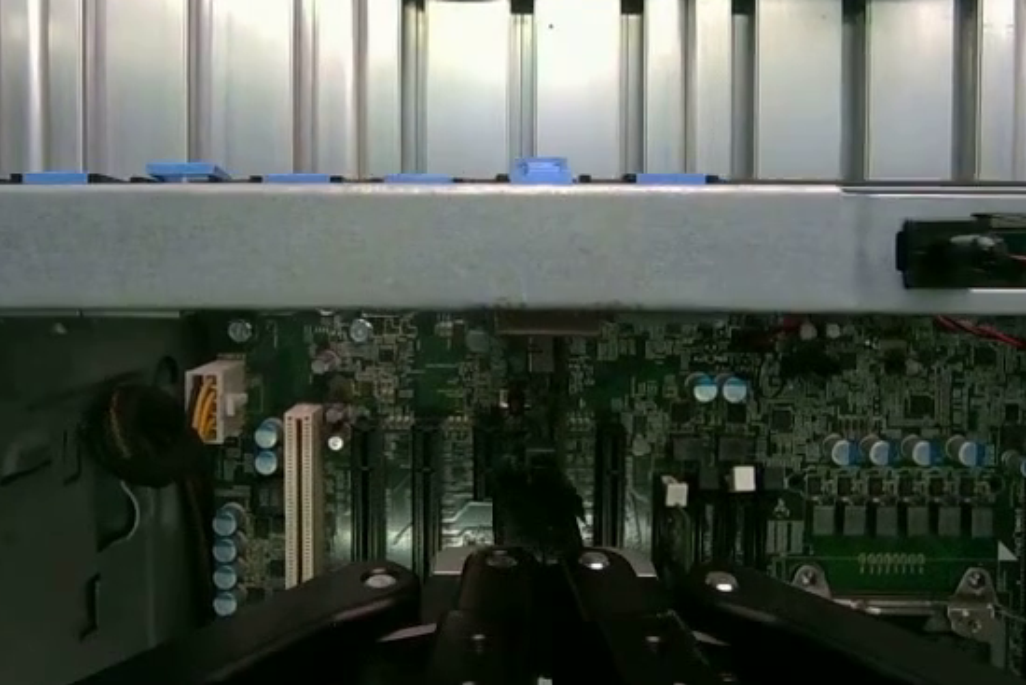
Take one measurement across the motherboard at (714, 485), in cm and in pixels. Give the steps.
Actual span ≈ 27.3 cm
Edge pixels: (215, 474), (1024, 493)
Apparent span = √((1024 - 215)² + (493 - 474)²) = 809 px
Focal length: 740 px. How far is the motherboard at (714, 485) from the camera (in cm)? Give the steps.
Depth = focal length · actual span / apparent span = 740 · 27.3 / 809 = 25.0 cm
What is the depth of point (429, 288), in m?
0.097
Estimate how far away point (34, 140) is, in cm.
27.1
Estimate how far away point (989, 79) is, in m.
0.261
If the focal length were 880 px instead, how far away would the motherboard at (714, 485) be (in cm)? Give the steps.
Depth = focal length · actual span / apparent span = 880 · 27.3 / 809 = 29.7 cm
